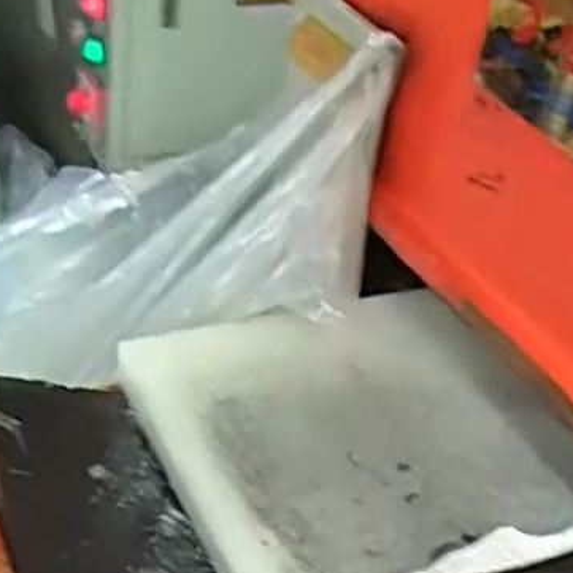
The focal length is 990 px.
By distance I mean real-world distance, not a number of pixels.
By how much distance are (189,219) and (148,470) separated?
26.8 centimetres

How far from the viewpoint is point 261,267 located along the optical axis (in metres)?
0.853

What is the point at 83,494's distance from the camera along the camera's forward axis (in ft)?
2.258

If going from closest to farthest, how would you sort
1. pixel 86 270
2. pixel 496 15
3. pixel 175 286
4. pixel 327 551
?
pixel 327 551
pixel 496 15
pixel 175 286
pixel 86 270

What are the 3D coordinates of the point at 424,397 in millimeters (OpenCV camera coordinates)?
(110, 88, 784)

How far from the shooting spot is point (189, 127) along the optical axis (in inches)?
54.16

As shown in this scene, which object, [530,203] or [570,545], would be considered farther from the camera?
[530,203]

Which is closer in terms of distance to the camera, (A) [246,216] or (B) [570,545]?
(B) [570,545]

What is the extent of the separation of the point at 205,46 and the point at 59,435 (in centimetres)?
73.4

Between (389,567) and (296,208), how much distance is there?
1.080 ft

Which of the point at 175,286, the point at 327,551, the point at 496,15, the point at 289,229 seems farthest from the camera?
the point at 175,286

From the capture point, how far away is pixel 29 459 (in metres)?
0.687

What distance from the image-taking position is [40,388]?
74.8 centimetres

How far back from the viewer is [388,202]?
2.898 feet

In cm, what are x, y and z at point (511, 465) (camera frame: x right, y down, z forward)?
(17.1, 13.6, 74.2)

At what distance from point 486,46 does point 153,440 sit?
1.267ft

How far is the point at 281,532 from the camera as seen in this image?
65.3cm

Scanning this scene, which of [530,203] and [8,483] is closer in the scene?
[8,483]

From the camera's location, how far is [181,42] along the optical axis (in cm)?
130.4

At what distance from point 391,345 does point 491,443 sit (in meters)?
0.122

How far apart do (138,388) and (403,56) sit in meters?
0.353

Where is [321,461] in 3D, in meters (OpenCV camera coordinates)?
(0.026, 0.127, 0.714)

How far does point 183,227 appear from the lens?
919mm
